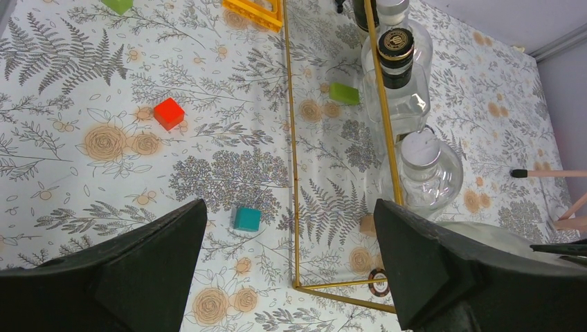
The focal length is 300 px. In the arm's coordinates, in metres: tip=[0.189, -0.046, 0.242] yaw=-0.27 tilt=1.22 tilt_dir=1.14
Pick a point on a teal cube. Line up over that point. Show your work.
Teal cube: pixel (246, 218)
Where the gripper would land: (211, 239)
Offset right in the picture ~ 0.035 m
Offset up in the picture ~ 0.023 m
Picture right, in the arm's axes = (cos(yaw), sin(yaw)) = (cos(-0.27), sin(-0.27)) = (0.964, -0.267)
Picture up, in the arm's axes = (-sin(yaw), cos(yaw)) = (0.267, 0.964)
Move = offset right * picture right + offset up * picture up = 0.035 * (0.964, -0.267) + 0.023 * (0.267, 0.964) = (0.040, 0.013) m
Target = tip + move = (0.189, -0.046) + (0.040, 0.013) = (0.229, -0.033) m
Distance to move = sqrt(0.040**2 + 0.013**2) = 0.042 m
Lined up before moving (within 0.02 m)? 0.042 >= 0.02, so no
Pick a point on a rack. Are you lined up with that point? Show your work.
Rack: pixel (295, 187)
Where the gripper would land: (211, 239)
Offset right in the picture ~ 0.107 m
Offset up in the picture ~ 0.074 m
Picture right, in the arm's axes = (cos(yaw), sin(yaw)) = (cos(-0.27), sin(-0.27)) = (0.964, -0.267)
Picture up, in the arm's axes = (-sin(yaw), cos(yaw)) = (0.267, 0.964)
Move = offset right * picture right + offset up * picture up = 0.107 * (0.964, -0.267) + 0.074 * (0.267, 0.964) = (0.123, 0.043) m
Target = tip + move = (0.189, -0.046) + (0.123, 0.043) = (0.312, -0.003) m
Distance to move = sqrt(0.123**2 + 0.043**2) = 0.130 m
Lined up (within 0.02 m)? 0.130 >= 0.02, so no
